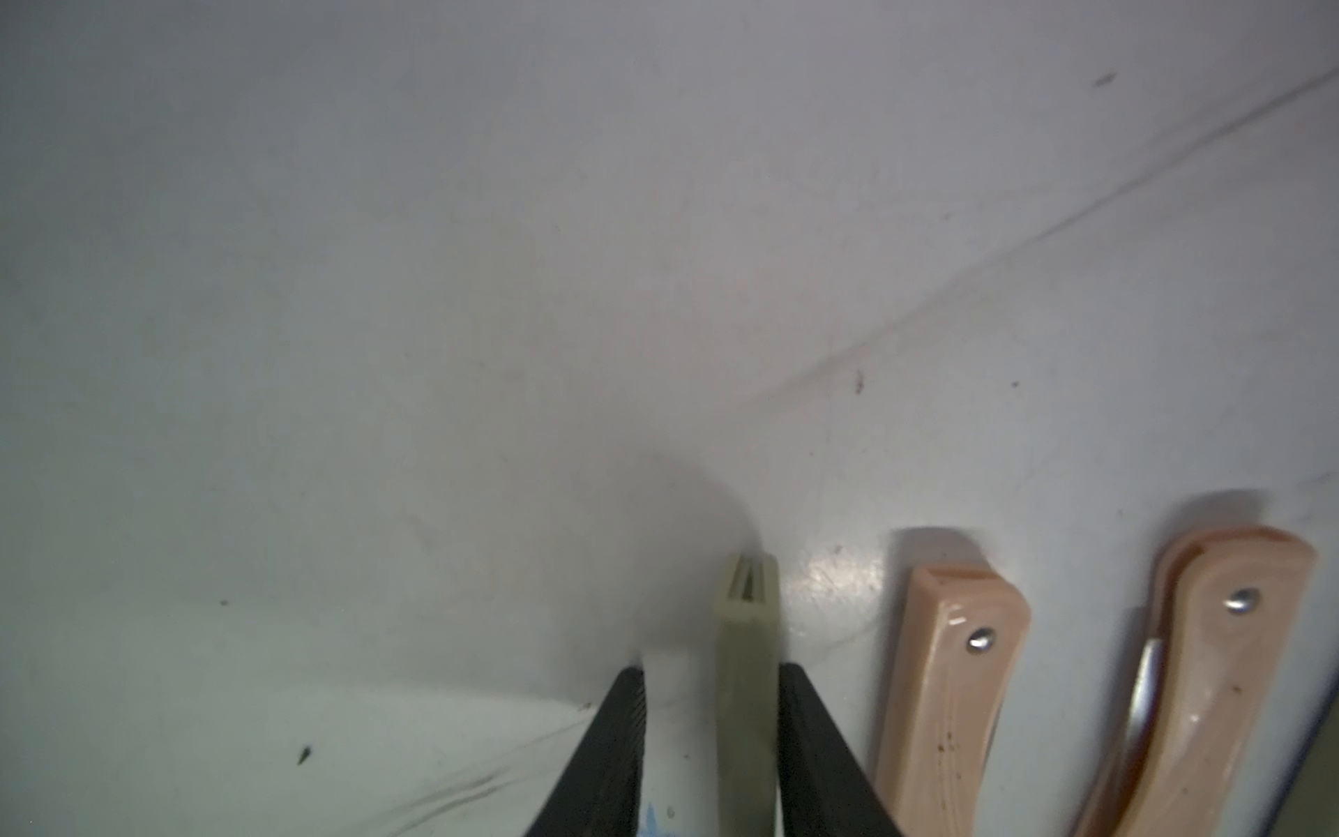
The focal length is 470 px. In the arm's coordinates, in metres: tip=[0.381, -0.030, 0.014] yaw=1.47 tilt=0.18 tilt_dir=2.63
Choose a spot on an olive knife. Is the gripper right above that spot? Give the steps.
Olive knife: at (747, 695)
Spot straight below the gripper: (693, 687)
Error right in the image ≈ 0.007 m
Error up in the image ≈ 0.016 m
Image right, in the arm's axes = (cos(yaw), sin(yaw)) = (cos(1.47), sin(1.47)) = (0.101, 0.995)
Image up, in the arm's axes = (-sin(yaw), cos(yaw)) = (-0.995, 0.101)
Move = error right * image right + error up * image up = 0.007 * (0.101, 0.995) + 0.016 * (-0.995, 0.101) = (-0.015, 0.009) m
New position = tip + move = (0.381, -0.030) + (-0.015, 0.009) = (0.366, -0.021) m
Length of the move = sqrt((-0.015)^2 + 0.009^2) = 0.017 m
Lined up (within 0.02 m)? 0.017 < 0.02, so yes
